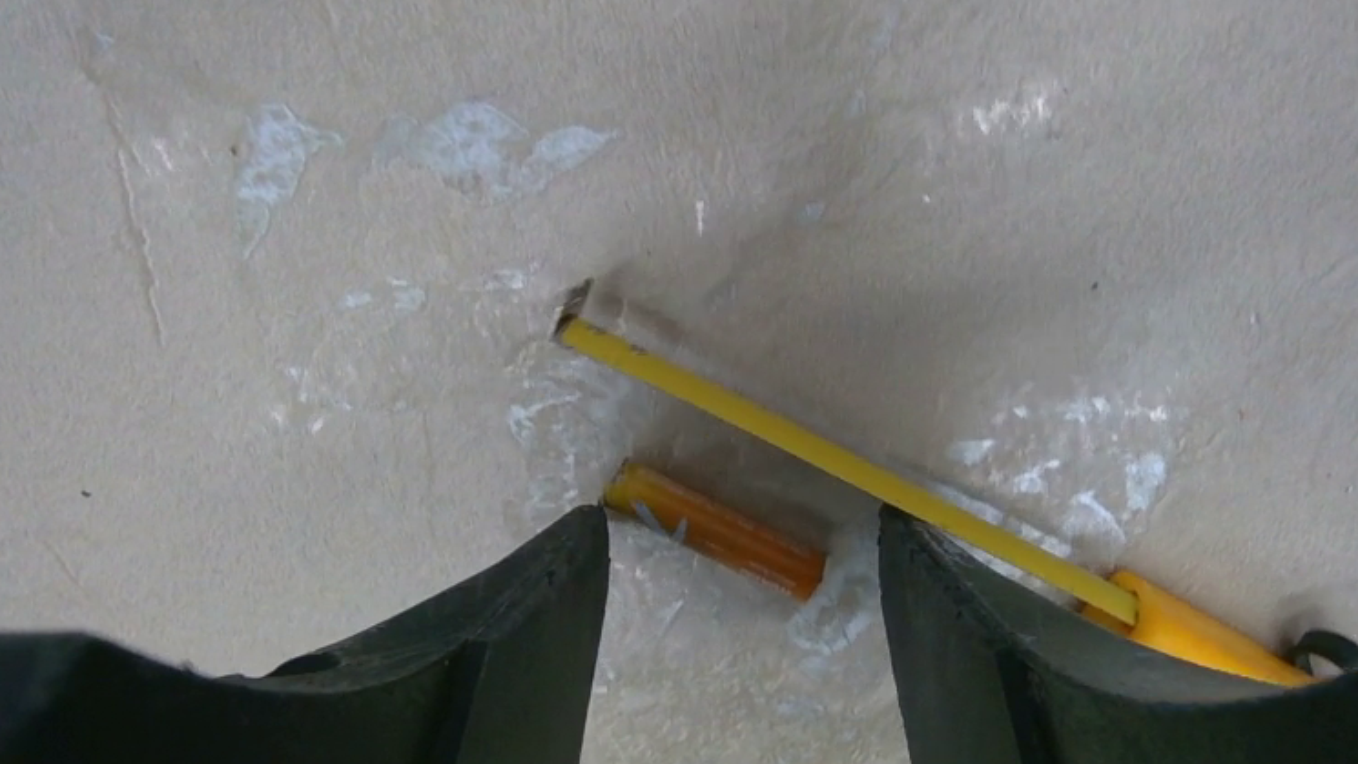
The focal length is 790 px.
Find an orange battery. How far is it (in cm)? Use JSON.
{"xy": [682, 513], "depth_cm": 15.0}
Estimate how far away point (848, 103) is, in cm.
13.0
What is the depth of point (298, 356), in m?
0.151
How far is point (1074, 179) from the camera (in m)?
0.131
